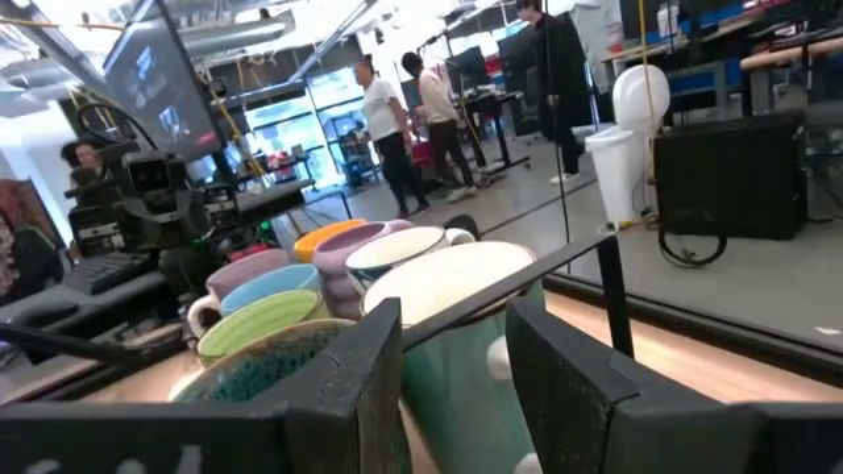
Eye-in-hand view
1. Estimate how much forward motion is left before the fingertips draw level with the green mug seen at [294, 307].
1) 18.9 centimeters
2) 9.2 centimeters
1
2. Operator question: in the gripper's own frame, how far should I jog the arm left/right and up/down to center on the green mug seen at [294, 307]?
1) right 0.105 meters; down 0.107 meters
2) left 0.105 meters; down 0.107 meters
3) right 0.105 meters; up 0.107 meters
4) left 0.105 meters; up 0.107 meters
2
